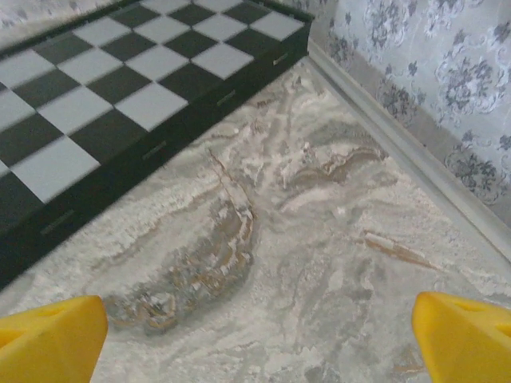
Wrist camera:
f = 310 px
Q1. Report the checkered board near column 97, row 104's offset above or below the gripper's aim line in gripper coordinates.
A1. 3.2 centimeters up.

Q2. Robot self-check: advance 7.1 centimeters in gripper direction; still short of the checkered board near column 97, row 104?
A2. Yes.

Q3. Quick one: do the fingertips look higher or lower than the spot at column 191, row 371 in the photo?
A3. Higher.

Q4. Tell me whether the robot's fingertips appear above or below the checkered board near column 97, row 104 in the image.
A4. Below.

